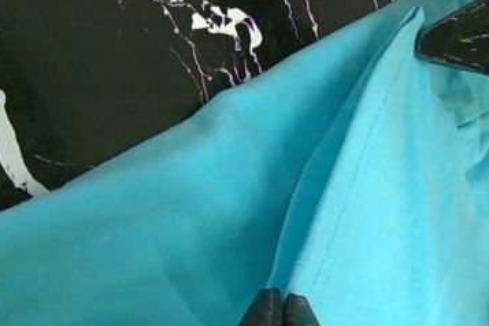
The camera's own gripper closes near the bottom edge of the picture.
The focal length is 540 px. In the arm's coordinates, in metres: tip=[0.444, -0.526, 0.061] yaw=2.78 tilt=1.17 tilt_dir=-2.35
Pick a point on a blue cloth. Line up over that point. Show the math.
Blue cloth: pixel (349, 181)
Spot straight below the gripper: (210, 310)
Error right in the image ≈ 0.045 m
Error up in the image ≈ 0.048 m
Image right, in the arm's axes = (cos(yaw), sin(yaw)) = (cos(2.78), sin(2.78)) = (-0.935, 0.354)
Image up, in the arm's axes = (-sin(yaw), cos(yaw)) = (-0.354, -0.935)
Move = error right × image right + error up × image up = 0.045 × (-0.935, 0.354) + 0.048 × (-0.354, -0.935) = (-0.059, -0.029) m
New position = tip + move = (0.444, -0.526) + (-0.059, -0.029) = (0.385, -0.555) m
Distance to move = √((-0.059)² + (-0.029)²) = 0.066 m
Lined up before the move (within 0.02 m)? 0.066 ≥ 0.02, so no
